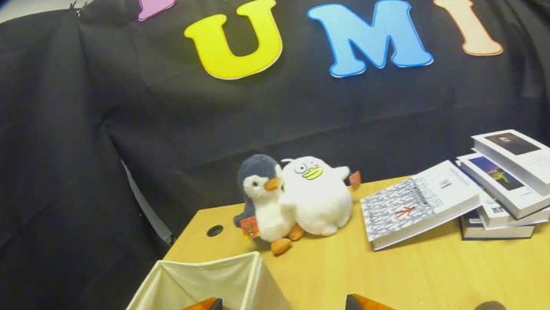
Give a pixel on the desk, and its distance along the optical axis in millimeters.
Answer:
(438, 278), 316 millimeters

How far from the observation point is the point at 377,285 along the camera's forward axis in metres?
0.356

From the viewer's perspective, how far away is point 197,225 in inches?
31.43

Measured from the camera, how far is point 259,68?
0.791 meters

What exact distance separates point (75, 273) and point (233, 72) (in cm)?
100.2

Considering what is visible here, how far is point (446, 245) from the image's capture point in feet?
1.241

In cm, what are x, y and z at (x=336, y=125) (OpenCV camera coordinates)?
(19.5, -11.3, 80.1)

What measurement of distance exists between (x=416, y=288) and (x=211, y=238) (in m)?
0.568

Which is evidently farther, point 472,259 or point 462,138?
point 462,138

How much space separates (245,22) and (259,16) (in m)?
0.052

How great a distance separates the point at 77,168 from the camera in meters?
0.753

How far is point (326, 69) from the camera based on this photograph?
75.2 cm

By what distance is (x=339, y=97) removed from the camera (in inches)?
30.37

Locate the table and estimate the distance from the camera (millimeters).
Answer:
(476, 278), 276 millimeters

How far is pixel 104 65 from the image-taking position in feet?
2.718

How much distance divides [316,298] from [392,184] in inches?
16.88

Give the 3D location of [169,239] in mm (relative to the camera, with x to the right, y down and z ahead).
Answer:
(-531, 455, 1102)

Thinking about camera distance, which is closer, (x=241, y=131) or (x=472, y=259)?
(x=472, y=259)

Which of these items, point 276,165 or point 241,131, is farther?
point 241,131
